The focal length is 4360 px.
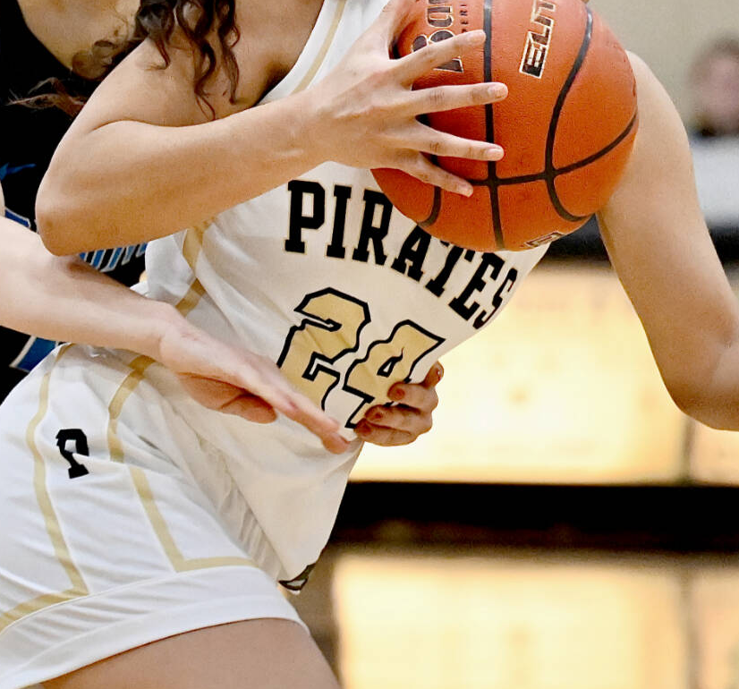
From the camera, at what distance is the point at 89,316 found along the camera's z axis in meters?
4.12

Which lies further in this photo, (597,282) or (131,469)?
(597,282)

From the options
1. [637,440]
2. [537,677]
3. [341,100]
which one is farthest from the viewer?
[637,440]

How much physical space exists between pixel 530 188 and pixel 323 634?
9.78m

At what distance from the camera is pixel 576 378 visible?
17717 mm

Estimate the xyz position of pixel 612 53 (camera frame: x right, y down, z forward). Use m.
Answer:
(0.22, -0.27, 4.03)

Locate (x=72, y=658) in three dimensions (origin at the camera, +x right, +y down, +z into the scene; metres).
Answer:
(-0.28, 0.29, 4.08)

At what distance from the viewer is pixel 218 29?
4018mm

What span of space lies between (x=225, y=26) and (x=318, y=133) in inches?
13.1

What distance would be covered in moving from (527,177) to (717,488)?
552 inches

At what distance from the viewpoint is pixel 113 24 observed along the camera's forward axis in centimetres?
514

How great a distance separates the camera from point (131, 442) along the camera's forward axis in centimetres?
420

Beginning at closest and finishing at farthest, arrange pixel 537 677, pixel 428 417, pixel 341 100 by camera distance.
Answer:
pixel 341 100
pixel 428 417
pixel 537 677

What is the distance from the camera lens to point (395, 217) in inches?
162

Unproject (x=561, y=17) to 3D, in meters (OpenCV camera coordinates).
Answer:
(0.17, -0.30, 3.94)

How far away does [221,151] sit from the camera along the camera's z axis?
150 inches

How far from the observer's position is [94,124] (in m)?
4.00

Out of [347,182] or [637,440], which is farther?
[637,440]

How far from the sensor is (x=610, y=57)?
13.2ft

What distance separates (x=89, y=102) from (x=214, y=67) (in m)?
0.13

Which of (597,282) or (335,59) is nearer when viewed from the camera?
(335,59)

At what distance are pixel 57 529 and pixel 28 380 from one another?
343mm

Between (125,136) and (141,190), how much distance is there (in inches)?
2.5
